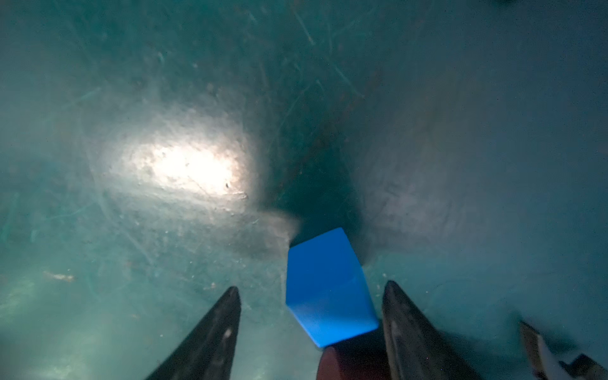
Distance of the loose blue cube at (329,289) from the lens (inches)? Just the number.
3.2
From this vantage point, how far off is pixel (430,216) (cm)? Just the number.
10.5
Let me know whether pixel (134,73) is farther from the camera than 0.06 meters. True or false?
true
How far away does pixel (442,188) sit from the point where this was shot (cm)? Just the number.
9.9
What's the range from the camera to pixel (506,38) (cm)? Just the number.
7.6
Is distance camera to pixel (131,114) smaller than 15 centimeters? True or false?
true
